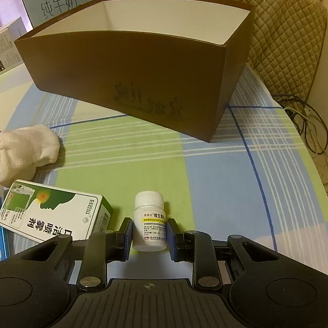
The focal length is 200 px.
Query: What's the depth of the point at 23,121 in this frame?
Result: Roughly 27.7 centimetres from the viewpoint.
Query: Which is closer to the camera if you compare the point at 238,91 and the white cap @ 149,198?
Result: The white cap @ 149,198 is in front.
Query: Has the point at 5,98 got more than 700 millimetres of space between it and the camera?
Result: No
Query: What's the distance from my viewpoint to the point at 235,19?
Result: Its depth is about 28.0 centimetres.
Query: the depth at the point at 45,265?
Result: Close to 5.6 centimetres.
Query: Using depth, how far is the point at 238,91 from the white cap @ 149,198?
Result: Estimated: 23.0 centimetres.
